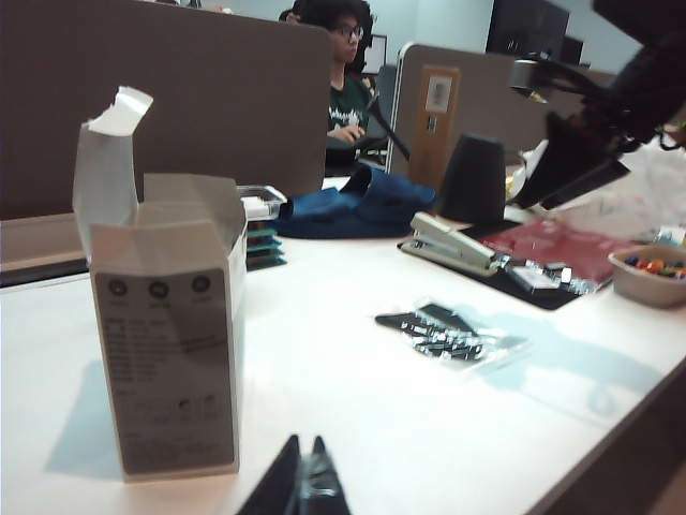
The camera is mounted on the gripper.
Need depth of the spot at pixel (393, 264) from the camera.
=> 76.3 centimetres.
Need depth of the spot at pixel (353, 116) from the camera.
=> 218.8 centimetres.
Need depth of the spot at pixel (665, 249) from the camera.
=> 80.3 centimetres.
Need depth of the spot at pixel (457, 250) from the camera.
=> 76.6 centimetres.
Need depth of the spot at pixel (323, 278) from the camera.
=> 69.0 centimetres.
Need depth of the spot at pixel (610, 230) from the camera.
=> 99.2 centimetres.
